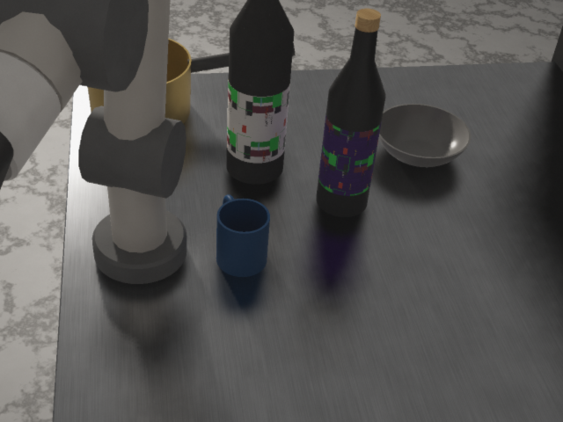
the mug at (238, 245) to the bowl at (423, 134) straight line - 44.7 cm.
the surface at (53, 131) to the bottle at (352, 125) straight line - 171.6 cm.
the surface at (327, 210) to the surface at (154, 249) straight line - 26.9 cm.
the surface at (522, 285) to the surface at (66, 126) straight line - 185.3 cm.
